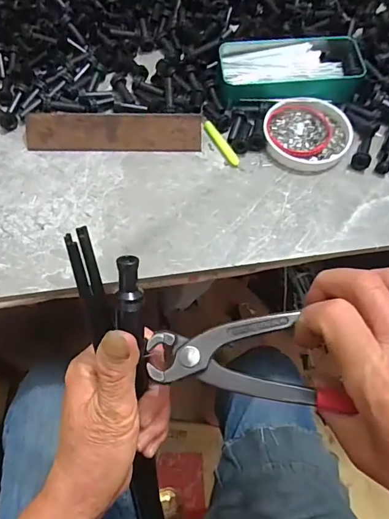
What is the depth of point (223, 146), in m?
0.436
